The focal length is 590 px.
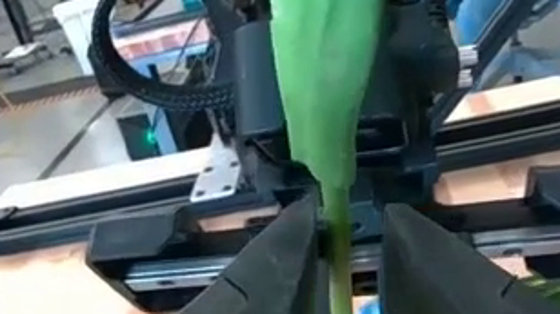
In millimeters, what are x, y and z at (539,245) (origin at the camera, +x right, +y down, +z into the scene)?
(82, 28, 184)

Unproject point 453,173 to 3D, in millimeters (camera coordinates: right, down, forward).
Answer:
(174, 16, 585)

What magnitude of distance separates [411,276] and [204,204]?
55.1cm

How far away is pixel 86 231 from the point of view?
0.658 m

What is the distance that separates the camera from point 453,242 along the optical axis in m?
0.086

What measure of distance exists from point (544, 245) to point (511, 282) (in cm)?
12.4

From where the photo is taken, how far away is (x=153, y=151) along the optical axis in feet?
7.274

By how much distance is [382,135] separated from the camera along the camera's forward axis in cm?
17.8

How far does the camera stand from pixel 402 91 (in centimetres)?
15.4

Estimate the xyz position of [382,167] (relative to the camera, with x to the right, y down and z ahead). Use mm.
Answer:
(33, 3, 186)

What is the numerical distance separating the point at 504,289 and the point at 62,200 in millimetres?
719

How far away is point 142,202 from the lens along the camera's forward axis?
67.6 centimetres

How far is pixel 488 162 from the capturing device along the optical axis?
1.917 feet

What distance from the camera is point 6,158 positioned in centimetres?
371.4

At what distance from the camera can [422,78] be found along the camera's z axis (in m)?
0.151

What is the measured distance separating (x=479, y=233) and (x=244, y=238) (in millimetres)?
77

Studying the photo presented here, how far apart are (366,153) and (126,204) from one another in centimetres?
53.9
